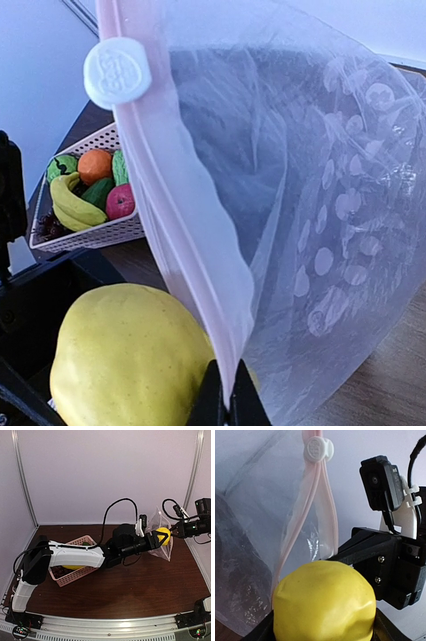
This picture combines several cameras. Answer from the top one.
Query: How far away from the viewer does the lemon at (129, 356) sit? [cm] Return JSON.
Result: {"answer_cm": 7.7}
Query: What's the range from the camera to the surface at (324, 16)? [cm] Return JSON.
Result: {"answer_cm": 41.0}
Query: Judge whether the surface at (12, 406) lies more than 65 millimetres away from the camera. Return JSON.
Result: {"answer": true}
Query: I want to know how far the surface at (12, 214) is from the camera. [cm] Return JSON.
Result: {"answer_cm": 12.0}
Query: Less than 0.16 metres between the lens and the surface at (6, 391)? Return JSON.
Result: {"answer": true}
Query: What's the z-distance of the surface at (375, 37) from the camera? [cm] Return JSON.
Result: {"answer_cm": 39.1}
